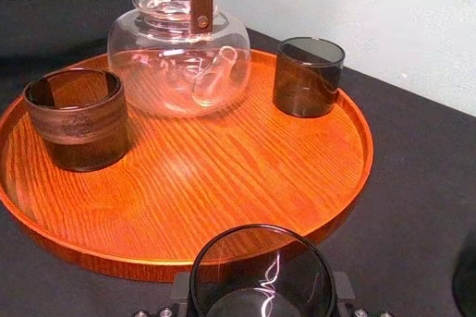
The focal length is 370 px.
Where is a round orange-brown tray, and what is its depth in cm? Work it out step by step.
Pixel: (195, 178)
Edge pixels: (5, 205), (371, 135)
Size in the image = √((371 − 5)² + (205 − 135)²) = 373 px
Physical size ≈ 28.7 cm
Distance = focal length × physical size / size in the image = 370 × 28.7 / 373 = 28.5 cm
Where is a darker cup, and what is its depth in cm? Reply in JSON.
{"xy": [84, 126], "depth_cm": 25.8}
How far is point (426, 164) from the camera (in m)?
0.327
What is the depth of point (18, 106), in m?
0.336
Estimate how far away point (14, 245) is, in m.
0.237
